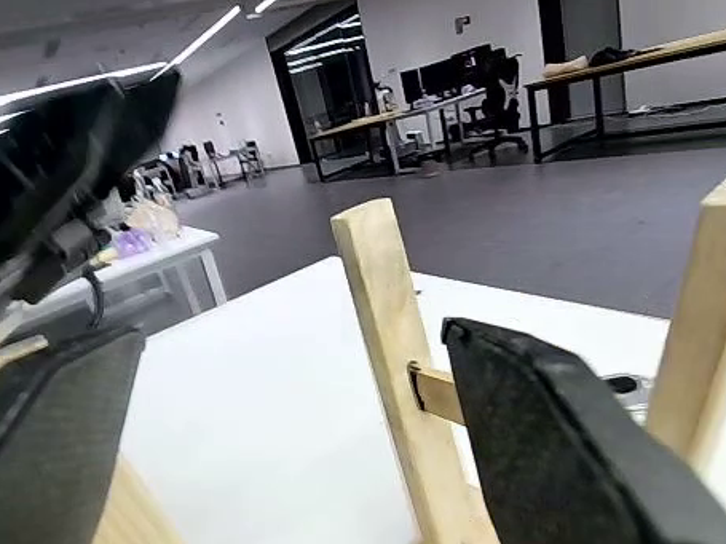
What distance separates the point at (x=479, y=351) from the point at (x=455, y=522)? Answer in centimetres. 24.6 cm
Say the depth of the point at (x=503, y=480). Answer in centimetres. 7.9 cm
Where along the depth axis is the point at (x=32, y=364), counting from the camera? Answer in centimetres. 6.5 cm
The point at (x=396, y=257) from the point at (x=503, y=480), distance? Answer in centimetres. 15.9 cm
